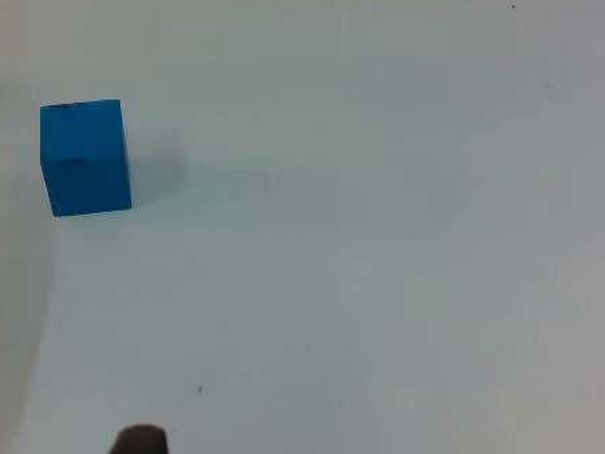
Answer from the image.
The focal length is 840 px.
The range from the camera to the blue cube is 0.49 m.
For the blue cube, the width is 0.05 m.
